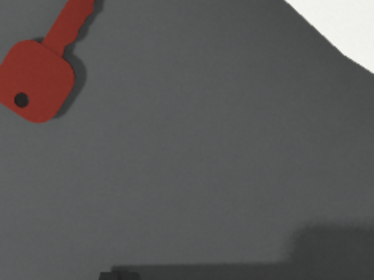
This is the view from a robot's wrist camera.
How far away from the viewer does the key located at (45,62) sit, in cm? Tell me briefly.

From the viewpoint of this photo, the key located at (45,62) is 13 cm away.

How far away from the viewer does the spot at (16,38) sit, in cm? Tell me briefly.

From the viewpoint of this photo, the spot at (16,38) is 13 cm away.

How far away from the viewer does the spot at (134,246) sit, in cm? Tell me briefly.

From the viewpoint of this photo, the spot at (134,246) is 15 cm away.

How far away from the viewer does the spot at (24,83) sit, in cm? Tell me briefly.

From the viewpoint of this photo, the spot at (24,83) is 13 cm away.

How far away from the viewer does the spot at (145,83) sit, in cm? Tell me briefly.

From the viewpoint of this photo, the spot at (145,83) is 14 cm away.

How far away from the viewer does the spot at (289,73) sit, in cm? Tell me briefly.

From the viewpoint of this photo, the spot at (289,73) is 14 cm away.

